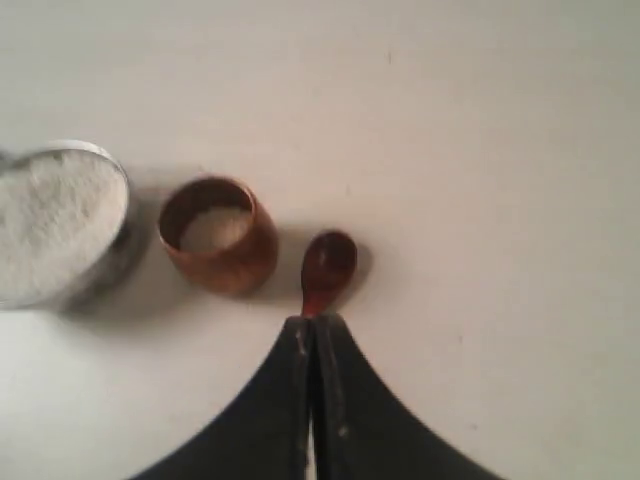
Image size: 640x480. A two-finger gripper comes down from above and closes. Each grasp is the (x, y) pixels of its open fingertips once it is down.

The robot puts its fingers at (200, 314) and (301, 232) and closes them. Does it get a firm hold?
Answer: No

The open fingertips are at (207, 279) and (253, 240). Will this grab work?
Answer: No

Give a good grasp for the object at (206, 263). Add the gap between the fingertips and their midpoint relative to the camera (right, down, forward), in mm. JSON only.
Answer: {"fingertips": [[181, 293], [287, 231]], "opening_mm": 90, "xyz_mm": [-62, 32, 370]}

